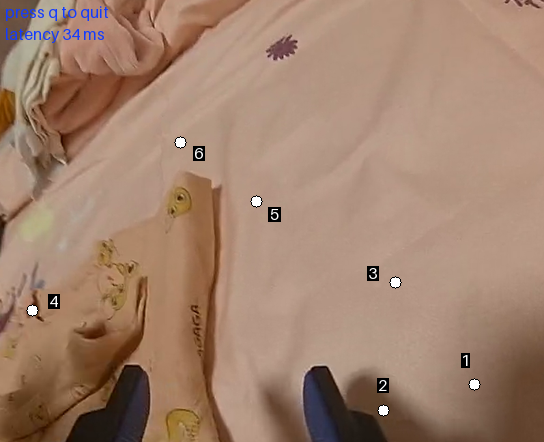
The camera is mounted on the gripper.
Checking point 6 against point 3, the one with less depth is point 3.
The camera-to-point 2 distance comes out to 129 mm.
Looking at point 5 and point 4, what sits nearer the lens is point 5.
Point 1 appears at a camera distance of 116 mm.
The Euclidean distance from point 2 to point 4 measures 353 mm.
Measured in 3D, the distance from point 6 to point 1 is 270 mm.
